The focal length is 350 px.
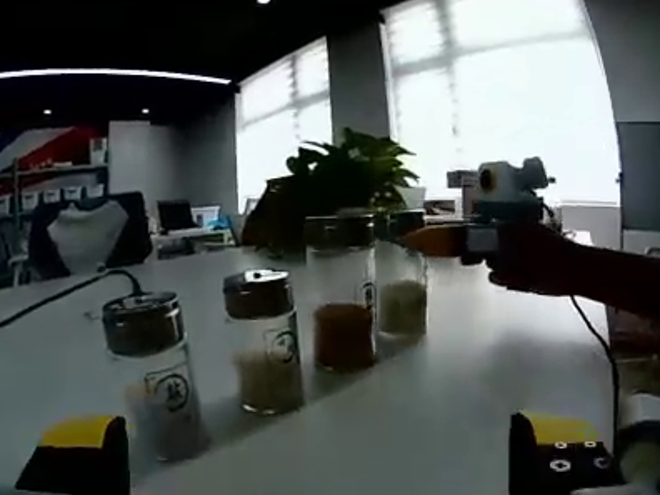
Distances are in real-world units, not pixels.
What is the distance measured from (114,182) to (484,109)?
4.626 meters

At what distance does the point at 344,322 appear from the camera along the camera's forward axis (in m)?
0.263

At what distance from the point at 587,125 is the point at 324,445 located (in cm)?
233.2

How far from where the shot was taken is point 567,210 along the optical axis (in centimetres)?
174.2

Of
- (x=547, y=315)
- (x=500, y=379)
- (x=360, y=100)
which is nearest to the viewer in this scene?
(x=500, y=379)

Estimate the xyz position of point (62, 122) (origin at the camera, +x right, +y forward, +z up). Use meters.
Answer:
(-3.871, 3.777, 1.899)

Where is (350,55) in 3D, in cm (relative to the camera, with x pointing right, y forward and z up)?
(19.4, 282.6, 173.0)

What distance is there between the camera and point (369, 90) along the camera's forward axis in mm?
2740

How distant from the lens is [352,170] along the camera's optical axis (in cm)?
95.0

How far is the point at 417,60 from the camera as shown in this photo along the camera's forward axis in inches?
96.16

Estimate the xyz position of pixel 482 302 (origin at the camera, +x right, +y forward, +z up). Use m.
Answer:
(0.204, 0.434, -0.071)

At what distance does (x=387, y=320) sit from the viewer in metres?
0.328

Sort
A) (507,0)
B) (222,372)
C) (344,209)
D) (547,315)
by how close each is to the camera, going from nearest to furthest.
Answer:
(222,372), (547,315), (344,209), (507,0)

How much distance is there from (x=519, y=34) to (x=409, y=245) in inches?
97.11

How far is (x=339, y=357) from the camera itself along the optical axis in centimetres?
26.6

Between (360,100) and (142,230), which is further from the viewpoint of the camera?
(360,100)

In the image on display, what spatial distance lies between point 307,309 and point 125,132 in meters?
5.278

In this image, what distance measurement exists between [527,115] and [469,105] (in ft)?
1.456

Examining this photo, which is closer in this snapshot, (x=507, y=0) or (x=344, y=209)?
(x=344, y=209)

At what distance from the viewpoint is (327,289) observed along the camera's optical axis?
265 mm

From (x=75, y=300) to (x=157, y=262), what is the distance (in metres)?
0.536

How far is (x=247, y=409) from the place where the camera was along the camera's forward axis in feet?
0.686

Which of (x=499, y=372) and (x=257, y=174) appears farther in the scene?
(x=257, y=174)
